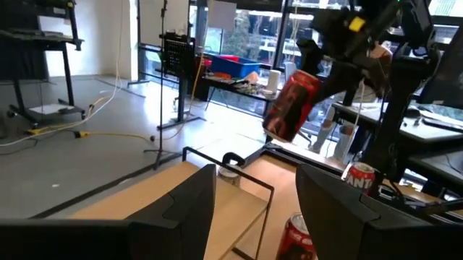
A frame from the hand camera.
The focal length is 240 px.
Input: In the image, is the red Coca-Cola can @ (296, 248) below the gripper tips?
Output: yes
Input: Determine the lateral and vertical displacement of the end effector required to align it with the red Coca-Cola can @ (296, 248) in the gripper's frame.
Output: 9.4 centimetres to the right / 25.9 centimetres down
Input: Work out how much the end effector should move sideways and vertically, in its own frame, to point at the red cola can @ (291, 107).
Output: 8.7 centimetres to the right / 4.1 centimetres down
